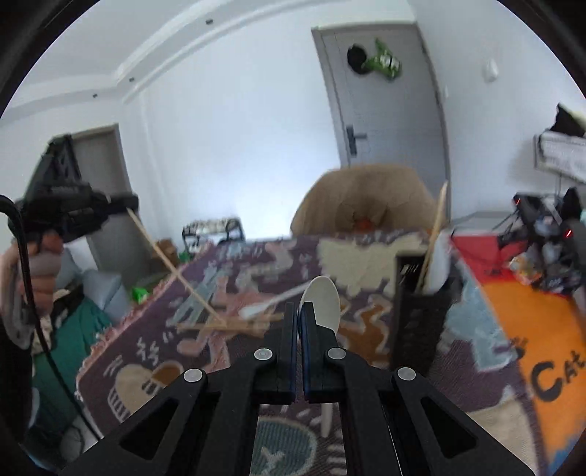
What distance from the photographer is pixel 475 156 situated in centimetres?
89.5

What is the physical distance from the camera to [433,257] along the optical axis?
140 millimetres

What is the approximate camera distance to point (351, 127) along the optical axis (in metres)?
1.469

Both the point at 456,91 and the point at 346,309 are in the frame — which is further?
the point at 456,91

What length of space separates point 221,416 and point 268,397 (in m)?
0.022

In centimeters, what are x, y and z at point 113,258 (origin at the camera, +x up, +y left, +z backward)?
(-7.5, 210.3, -196.6)

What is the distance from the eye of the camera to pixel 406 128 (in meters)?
1.349

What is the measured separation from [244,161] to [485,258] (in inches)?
74.27

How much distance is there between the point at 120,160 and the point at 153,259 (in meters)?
1.369

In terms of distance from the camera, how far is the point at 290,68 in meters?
1.341

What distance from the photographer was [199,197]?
212.4 centimetres

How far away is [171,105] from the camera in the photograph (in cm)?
170.2

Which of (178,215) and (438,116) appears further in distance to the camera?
(178,215)

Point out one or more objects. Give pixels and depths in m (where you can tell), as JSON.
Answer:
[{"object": "black perforated holder", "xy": [421, 319], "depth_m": 0.160}, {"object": "white fork", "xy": [271, 304], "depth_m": 0.379}, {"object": "white spoon", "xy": [322, 302]}, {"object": "orange mat", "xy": [531, 330]}]

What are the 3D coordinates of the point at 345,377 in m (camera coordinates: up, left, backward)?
(-0.040, -0.016, -0.064)

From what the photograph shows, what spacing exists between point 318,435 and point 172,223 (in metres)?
2.750

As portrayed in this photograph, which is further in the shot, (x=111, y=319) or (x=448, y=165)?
(x=448, y=165)

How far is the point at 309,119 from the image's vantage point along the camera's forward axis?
5.001ft
